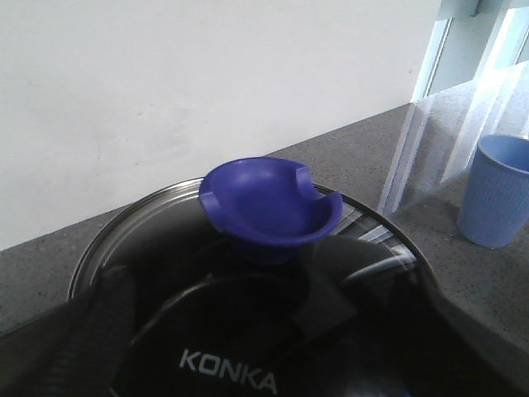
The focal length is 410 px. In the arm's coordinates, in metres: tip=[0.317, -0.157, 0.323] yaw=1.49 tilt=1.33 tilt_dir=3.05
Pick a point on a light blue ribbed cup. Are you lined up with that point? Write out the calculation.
Light blue ribbed cup: at (494, 207)
Where the gripper would land, going straight down: (253, 384)
Offset right in the picture ≈ 0.240 m
Offset up in the picture ≈ 0.242 m
Picture right, in the arm's axes = (cos(yaw), sin(yaw)) = (cos(1.49), sin(1.49)) = (0.081, 0.997)
Picture up, in the arm's axes = (-sin(yaw), cos(yaw)) = (-0.997, 0.081)
Move = offset right * picture right + offset up * picture up = 0.240 * (0.081, 0.997) + 0.242 * (-0.997, 0.081) = (-0.222, 0.259) m
New position = tip + move = (0.317, -0.157) + (-0.222, 0.259) = (0.095, 0.102) m
Distance to move = sqrt((-0.222)^2 + 0.259^2) = 0.341 m
Lined up (within 0.02 m)? 0.341 >= 0.02, so no
